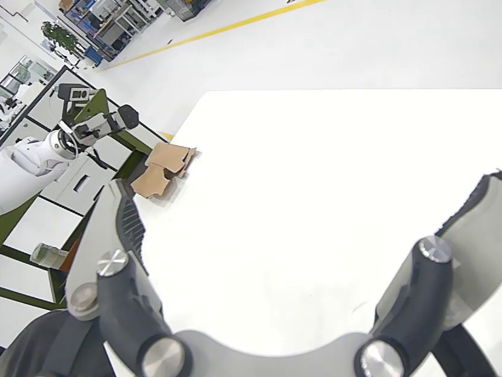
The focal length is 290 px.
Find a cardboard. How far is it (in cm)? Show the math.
Location: (169, 159)
Edge pixels: (147, 197), (178, 145)
Size in pixels = √((178 − 147)² + (197 − 145)²) = 61 px
True size ≈ 14.2 cm
Depth = focal length × true size / size in pixels = 290 × 14.2 / 61 = 67.5 cm
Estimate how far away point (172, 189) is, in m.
0.659
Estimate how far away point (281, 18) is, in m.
2.384
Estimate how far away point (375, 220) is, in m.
0.350
